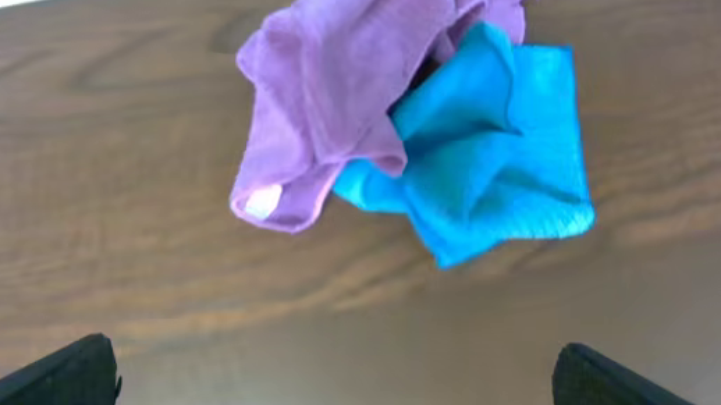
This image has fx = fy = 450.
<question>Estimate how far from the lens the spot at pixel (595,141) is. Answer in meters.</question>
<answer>About 0.384 m.</answer>
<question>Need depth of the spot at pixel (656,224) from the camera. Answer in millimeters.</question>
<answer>About 364 mm.</answer>
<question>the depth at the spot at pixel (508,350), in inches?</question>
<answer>About 13.1 in.</answer>
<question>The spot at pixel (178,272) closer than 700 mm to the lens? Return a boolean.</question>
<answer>True</answer>
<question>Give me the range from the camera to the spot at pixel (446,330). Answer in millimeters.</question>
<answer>About 336 mm.</answer>
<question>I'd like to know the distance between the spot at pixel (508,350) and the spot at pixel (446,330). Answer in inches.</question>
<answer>About 1.8 in.</answer>
